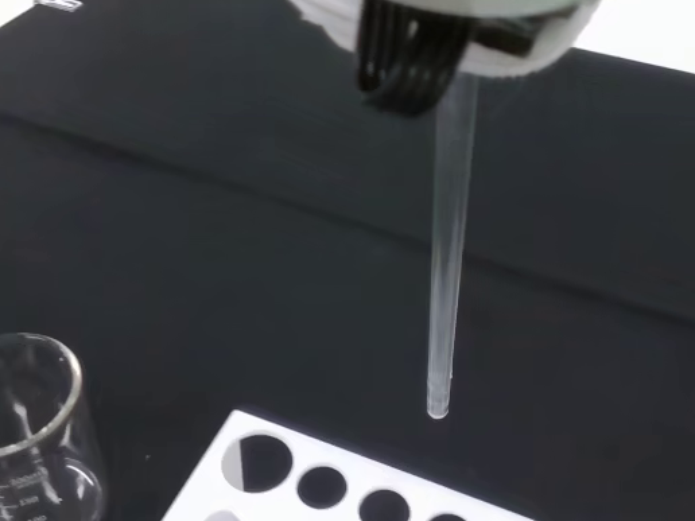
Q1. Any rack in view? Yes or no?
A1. Yes

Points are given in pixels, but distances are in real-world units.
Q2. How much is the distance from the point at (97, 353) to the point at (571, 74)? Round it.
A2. 51 cm

